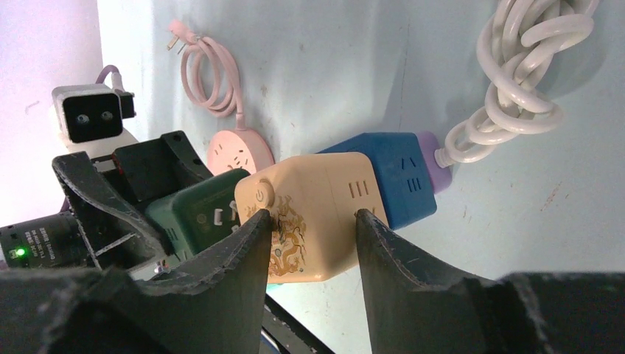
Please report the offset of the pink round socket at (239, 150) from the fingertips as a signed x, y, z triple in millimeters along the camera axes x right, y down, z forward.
-85, -48, 213
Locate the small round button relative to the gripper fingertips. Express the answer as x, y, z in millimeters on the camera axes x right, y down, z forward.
-24, -9, 0
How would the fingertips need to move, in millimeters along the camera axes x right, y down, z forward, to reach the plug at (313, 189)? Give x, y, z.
0, -12, -9
